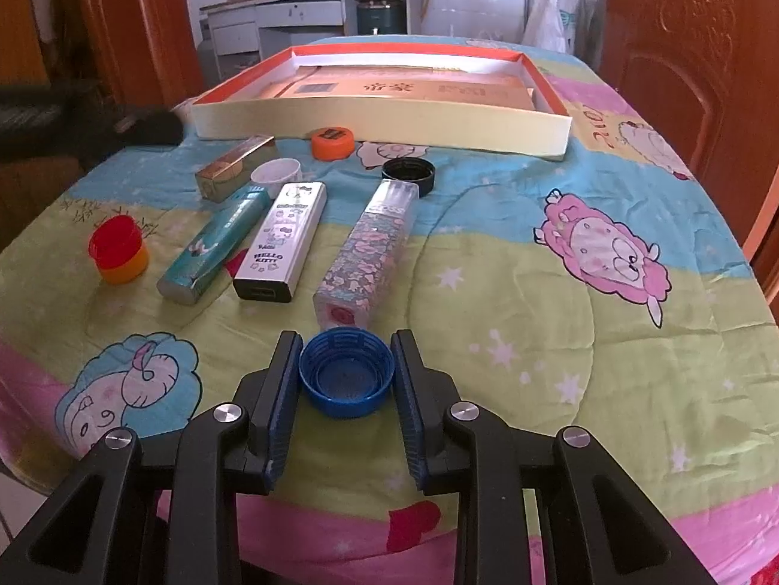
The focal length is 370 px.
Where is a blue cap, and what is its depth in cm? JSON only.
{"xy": [346, 371], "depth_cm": 11.5}
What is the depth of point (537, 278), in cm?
14.8
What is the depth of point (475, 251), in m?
0.164
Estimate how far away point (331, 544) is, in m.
0.079
